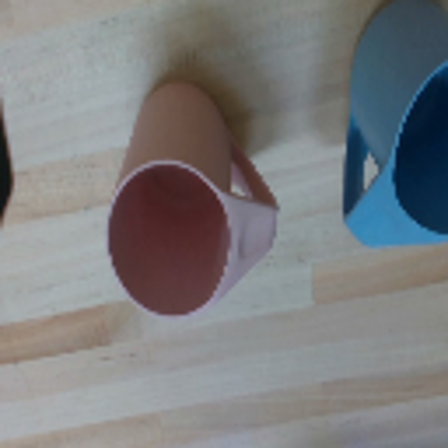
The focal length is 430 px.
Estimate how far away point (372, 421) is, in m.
0.443
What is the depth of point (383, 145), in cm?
23.9
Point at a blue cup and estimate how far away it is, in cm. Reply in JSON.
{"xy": [400, 92], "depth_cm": 22.8}
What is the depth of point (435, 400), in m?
0.435
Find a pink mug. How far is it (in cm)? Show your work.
Position in the image: (180, 236)
Edge pixels: (109, 245), (244, 157)
Apparent size = √((244 - 109)² + (245 - 157)²) = 161 px
Physical size ≈ 10.8 cm
Distance from the camera = focal length × physical size / apparent size = 430 × 10.8 / 161 = 28.8 cm
